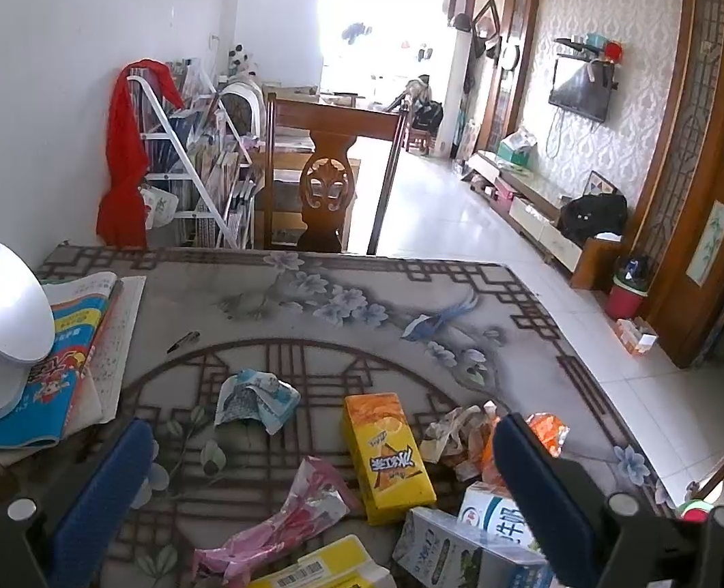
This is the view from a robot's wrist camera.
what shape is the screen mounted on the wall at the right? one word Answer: Rectangular
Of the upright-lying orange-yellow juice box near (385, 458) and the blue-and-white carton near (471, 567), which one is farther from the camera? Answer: the upright-lying orange-yellow juice box
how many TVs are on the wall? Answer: There is one TV on the wall.
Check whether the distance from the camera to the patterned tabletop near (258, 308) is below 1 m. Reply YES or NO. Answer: YES
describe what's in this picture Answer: A gripper's view of a patterned table strewn with cartons and crumpled wrappers, with a wooden chair, a white shelf of books and a bright tiled room behind it.
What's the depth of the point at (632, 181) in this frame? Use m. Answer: 2.393 m
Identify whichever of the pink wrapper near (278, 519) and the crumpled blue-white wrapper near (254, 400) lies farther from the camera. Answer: the crumpled blue-white wrapper
